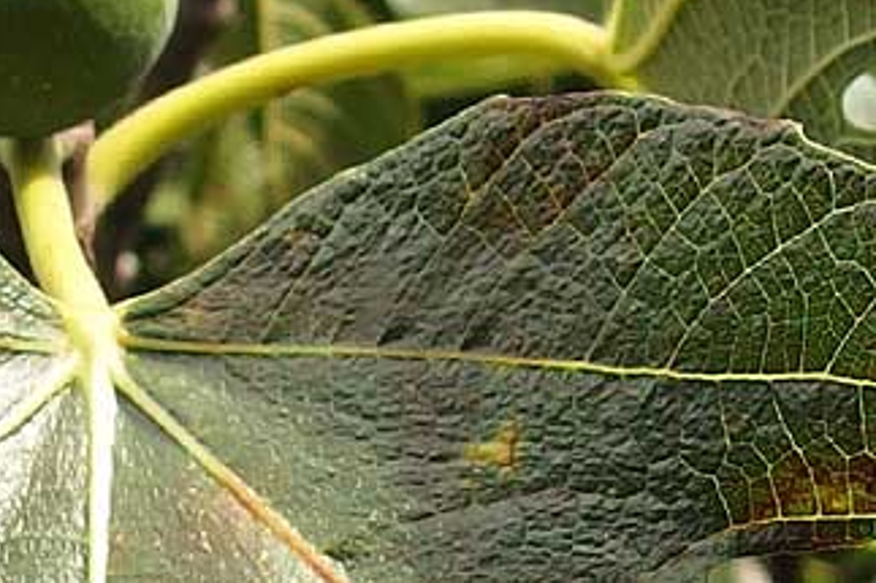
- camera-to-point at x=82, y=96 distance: 43 centimeters
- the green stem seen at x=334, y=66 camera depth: 47 centimeters
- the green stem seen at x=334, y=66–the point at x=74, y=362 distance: 7 centimeters
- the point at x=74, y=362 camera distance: 42 centimeters
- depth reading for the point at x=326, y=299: 41 centimeters
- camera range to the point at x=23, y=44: 42 centimeters
